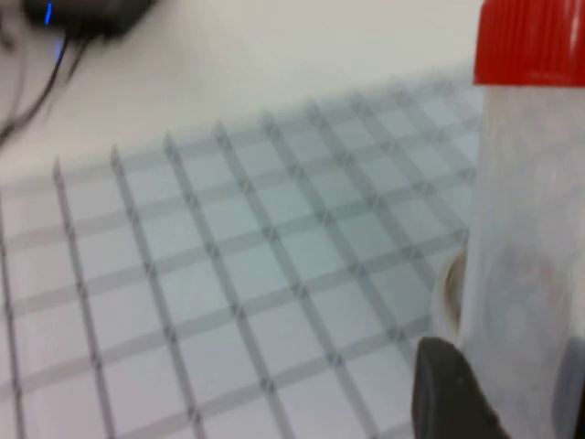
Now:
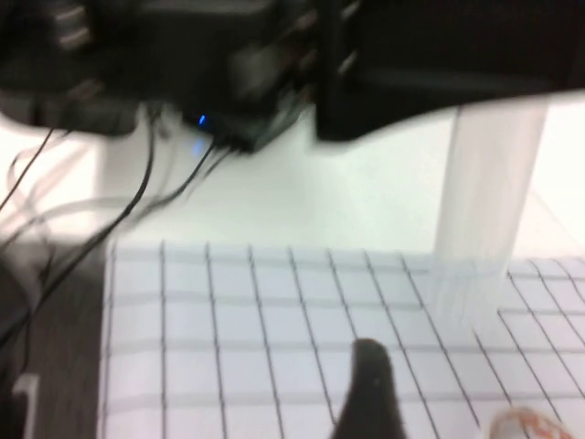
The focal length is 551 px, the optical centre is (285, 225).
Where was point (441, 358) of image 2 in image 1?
[370, 217]
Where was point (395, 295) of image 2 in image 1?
[307, 157]
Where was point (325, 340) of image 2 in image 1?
[225, 237]
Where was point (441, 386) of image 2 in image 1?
[379, 250]
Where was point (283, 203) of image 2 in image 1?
[153, 84]
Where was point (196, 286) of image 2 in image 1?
[45, 222]
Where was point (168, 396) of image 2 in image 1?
[23, 373]
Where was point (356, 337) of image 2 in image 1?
[264, 223]
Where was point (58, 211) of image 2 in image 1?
out of view
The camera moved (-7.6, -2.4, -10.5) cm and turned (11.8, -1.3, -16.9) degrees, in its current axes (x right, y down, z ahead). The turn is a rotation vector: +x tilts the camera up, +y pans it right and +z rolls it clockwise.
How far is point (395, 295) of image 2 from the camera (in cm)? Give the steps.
In image 1: (307, 157)
Lens distortion: small
Without the rotation = (307, 157) rotated by (-11.8, 1.3, 16.9) degrees = (321, 280)
Parallax in x = 321 - 395 = -74 px
Pixels from centre = 321 - 285 = 36 px
Depth = (focal length * move right - pixels from centre * move ahead) / parallax = (551 * (-7.6) - 36 * (-10.5)) / (-74) = (-4187.6 - (-378)) / (-74) = -3809.6 / (-74) = 51.5 cm
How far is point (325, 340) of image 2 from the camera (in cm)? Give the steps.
In image 1: (225, 237)
Lens distortion: small
Without the rotation = (225, 237) rotated by (-11.8, 1.3, 16.9) degrees = (218, 334)
Parallax in x = 218 - 325 = -107 px
Pixels from centre = 218 - 285 = -67 px
Depth = (focal length * move right - pixels from centre * move ahead) / parallax = (551 * (-7.6) - (-67) * (-10.5)) / (-107) = (-4187.6 - 703.5) / (-107) = -4891.1 / (-107) = 45.7 cm
